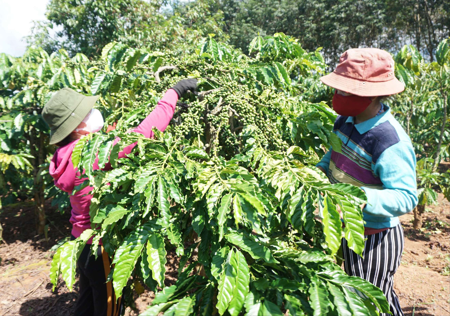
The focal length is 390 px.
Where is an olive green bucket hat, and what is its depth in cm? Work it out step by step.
Location: (66, 112)
Edges: (49, 143), (82, 94)
Size in pixels = √((82 - 49)² + (143 - 94)²) = 59 px
Actual size ≈ 26.4 cm
Distance = focal length × actual size / size in pixels = 390 × 26.4 / 59 = 174.5 cm
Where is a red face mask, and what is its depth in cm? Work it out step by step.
Location: (350, 104)
Edges: (332, 104), (371, 102)
Size in pixels = √((371 - 332)² + (104 - 102)²) = 39 px
Actual size ≈ 14.8 cm
Distance = focal length × actual size / size in pixels = 390 × 14.8 / 39 = 148.0 cm
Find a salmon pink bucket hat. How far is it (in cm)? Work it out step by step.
Location: (364, 73)
Edges: (320, 78), (402, 83)
Size in pixels = √((402 - 320)² + (83 - 78)²) = 82 px
Actual size ≈ 30.2 cm
Distance = focal length × actual size / size in pixels = 390 × 30.2 / 82 = 143.6 cm
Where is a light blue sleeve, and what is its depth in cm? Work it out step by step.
Location: (394, 182)
Edges: (385, 216), (405, 140)
Size in pixels = √((405 - 385)² + (216 - 140)²) = 79 px
Actual size ≈ 27.2 cm
Distance = focal length × actual size / size in pixels = 390 × 27.2 / 79 = 134.3 cm
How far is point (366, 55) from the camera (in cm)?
142.1
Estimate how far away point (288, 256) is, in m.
1.26
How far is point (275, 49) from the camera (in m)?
2.14
